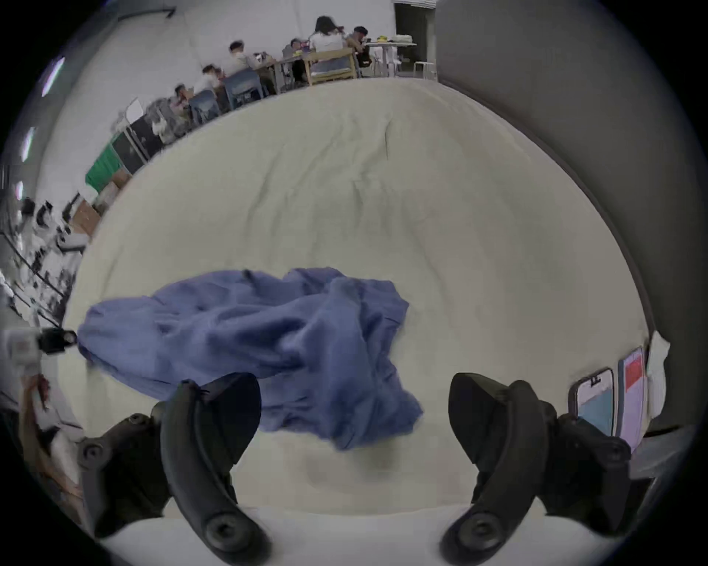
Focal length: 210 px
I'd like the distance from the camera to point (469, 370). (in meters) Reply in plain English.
From where the picture was taken, point (469, 370) is about 0.146 m away.

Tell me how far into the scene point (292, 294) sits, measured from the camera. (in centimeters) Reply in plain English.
Along the camera's viewing axis, point (292, 294) is 18.5 cm out.

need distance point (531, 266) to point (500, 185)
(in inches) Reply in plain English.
Taking depth into account, point (531, 266) and point (500, 185) are 5.6 in apart.

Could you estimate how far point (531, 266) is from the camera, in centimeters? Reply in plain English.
The estimated depth of point (531, 266) from the camera is 17.5 cm.

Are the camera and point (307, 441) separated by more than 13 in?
no

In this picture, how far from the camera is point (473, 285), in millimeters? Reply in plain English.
From the lens, point (473, 285) is about 179 mm away.

